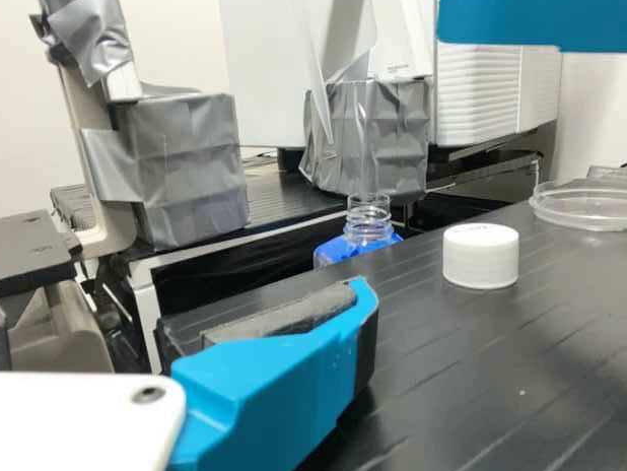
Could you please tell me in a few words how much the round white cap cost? Sorry, the photo can't show that.
Of point column 547, row 314 and point column 606, row 425, which sits deeper in the scene? Point column 547, row 314.
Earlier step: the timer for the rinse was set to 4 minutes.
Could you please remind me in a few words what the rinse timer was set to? It was set to 4 minutes.
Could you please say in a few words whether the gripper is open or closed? It appears to be open.
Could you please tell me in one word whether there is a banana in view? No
Need depth of the worktop near column 513, row 375 from the camera. Measure in cm. Round it. Approximately 17 cm.
The cap near column 480, row 255 nearer to the lens than the open bottle near column 368, row 227? (Y/N) Y.
